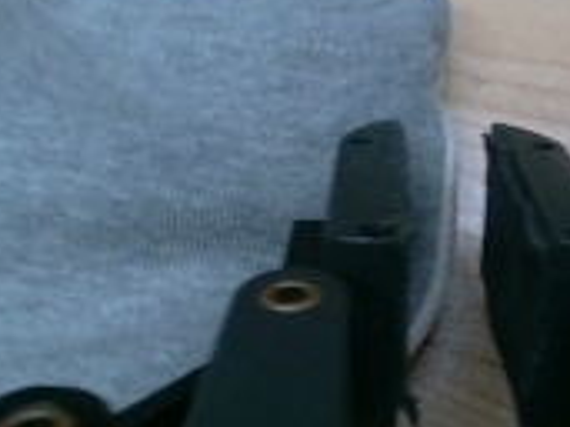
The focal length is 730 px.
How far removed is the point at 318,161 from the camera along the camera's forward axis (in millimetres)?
102

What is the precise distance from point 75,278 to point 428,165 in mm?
50

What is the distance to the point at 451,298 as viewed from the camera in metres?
0.097

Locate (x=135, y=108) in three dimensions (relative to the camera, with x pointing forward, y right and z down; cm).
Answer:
(11.1, -2.2, -1.6)

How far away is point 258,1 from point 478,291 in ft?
0.194

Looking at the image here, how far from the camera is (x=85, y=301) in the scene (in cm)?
10.1

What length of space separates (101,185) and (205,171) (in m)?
0.014

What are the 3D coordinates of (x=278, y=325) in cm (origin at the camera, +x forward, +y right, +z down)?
(6.6, 0.0, 1.0)

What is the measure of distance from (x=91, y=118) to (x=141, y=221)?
0.062 ft

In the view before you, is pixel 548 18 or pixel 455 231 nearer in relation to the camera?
pixel 455 231

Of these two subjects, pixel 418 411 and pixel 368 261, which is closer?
pixel 368 261

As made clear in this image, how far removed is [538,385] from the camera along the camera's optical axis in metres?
0.076

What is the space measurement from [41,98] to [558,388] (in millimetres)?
83

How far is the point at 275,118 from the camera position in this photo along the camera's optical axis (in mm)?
106

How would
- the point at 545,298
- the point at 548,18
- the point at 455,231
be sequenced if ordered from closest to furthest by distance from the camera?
the point at 545,298 < the point at 455,231 < the point at 548,18

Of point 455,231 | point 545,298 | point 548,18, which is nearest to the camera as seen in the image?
point 545,298

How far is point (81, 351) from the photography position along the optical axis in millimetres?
98

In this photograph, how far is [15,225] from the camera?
0.104 metres

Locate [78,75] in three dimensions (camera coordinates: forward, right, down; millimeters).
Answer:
(115, -31, -21)

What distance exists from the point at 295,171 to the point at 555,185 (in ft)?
0.121

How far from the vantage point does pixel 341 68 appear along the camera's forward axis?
0.358 ft

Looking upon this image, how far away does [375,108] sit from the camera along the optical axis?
0.105 m

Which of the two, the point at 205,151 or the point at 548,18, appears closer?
the point at 205,151
